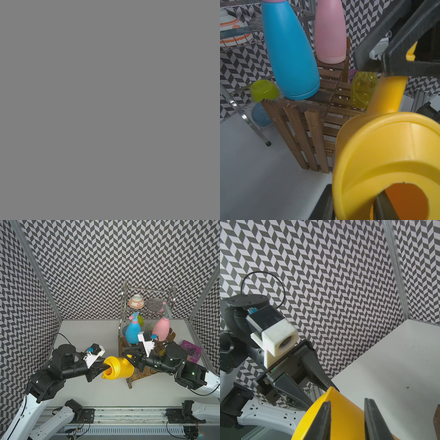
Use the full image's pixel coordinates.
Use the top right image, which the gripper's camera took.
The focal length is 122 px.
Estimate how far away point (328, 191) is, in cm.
8.0
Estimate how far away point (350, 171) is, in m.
0.073
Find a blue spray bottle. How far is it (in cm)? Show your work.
Position in the image: (290, 57)
Opposite edges: (268, 54), (308, 41)
Size in pixels = √((308 - 268)² + (54 - 41)²) = 42 px
Actual size ≈ 6.9 cm
Distance from the camera = focal length × actual size / size in pixels = 122 × 6.9 / 42 = 20.0 cm
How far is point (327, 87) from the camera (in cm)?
27.5
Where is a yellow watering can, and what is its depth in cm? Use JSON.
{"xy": [397, 152], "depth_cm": 7.3}
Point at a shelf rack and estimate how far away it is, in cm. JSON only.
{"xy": [309, 121], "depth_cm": 22.0}
